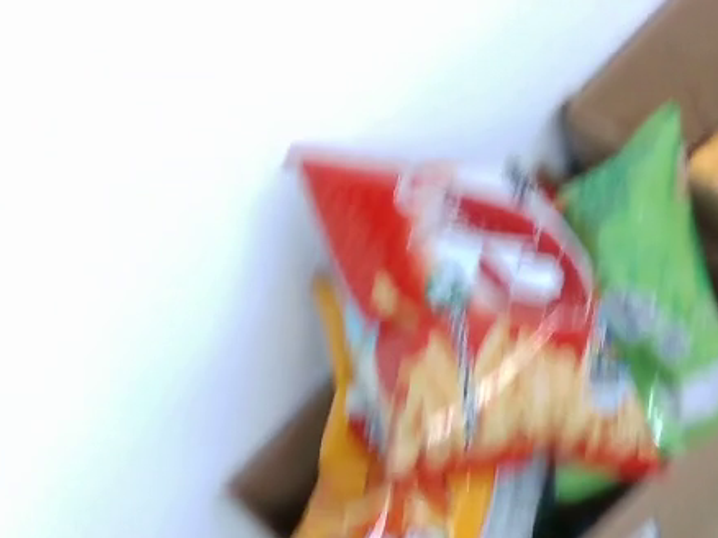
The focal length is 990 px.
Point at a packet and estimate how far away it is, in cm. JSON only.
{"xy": [463, 271], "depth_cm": 47.3}
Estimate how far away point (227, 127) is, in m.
0.506
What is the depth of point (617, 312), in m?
0.502
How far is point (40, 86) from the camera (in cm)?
44.3
